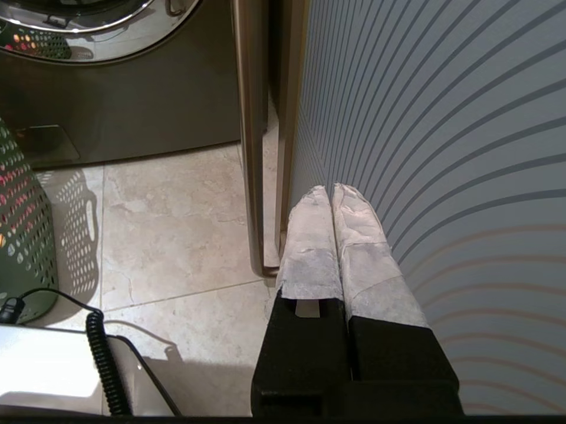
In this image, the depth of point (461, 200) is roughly 20.8cm.
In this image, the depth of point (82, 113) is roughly 80.4cm.
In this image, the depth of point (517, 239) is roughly 17.8cm.
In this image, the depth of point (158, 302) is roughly 76.6cm.
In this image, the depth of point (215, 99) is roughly 84.9cm.
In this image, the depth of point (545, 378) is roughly 18.0cm.
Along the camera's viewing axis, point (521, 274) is 18.1cm out.
